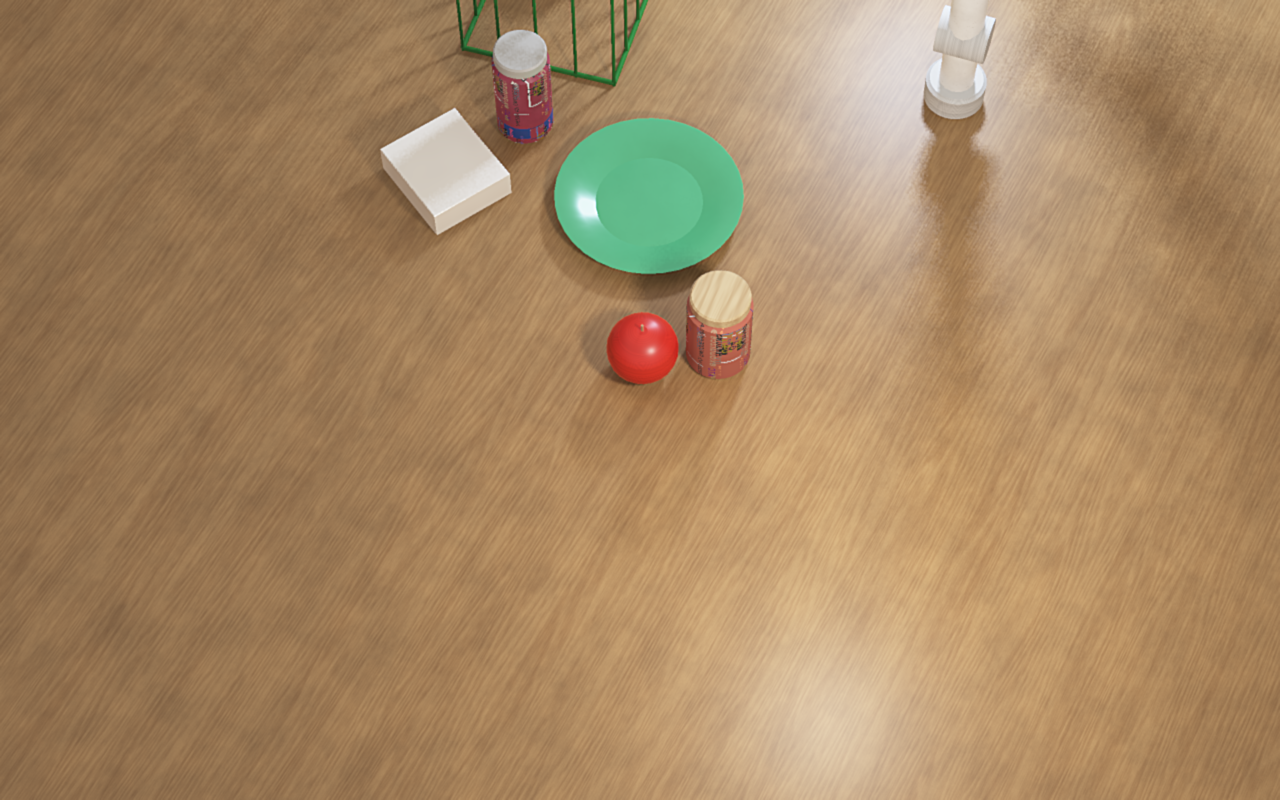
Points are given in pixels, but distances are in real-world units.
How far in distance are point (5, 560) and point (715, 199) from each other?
850mm

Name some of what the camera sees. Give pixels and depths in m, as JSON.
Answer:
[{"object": "jar", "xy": [522, 86], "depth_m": 2.540}]

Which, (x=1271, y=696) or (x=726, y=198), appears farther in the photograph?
(x=726, y=198)

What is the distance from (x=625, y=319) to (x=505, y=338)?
0.144 meters

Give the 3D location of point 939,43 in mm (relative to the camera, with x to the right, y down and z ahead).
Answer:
(328, -390, 2558)

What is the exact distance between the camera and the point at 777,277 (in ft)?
8.349

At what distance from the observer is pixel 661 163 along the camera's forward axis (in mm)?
2617

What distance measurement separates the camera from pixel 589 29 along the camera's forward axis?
2.719m

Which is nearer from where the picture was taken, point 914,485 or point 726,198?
point 914,485

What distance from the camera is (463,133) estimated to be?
259.9cm

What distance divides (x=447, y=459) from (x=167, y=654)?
34.8 cm

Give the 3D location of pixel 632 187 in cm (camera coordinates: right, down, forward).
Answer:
(-0.8, -23.6, 260.1)

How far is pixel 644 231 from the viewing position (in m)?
2.571

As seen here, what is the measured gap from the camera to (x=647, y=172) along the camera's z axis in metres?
2.611

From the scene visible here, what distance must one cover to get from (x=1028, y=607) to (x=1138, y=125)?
2.047ft

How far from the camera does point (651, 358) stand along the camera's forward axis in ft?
7.956

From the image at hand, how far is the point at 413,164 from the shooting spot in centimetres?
257.8
